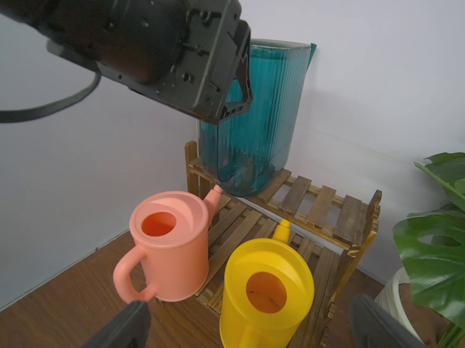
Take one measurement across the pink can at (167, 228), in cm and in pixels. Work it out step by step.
Actual span ≈ 14.4 cm
Edges: (156, 297), (174, 191)
Span in pixels = sqrt((174 - 156)^2 + (297 - 191)^2) = 108 px
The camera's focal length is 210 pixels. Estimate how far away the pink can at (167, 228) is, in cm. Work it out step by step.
Distance = focal length * actual span / span in pixels = 210 * 14.4 / 108 = 28.0 cm
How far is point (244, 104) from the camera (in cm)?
19.6
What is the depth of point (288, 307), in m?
0.199
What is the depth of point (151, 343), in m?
0.402
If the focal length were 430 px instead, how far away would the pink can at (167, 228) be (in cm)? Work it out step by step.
Distance = focal length * actual span / span in pixels = 430 * 14.4 / 108 = 57.3 cm
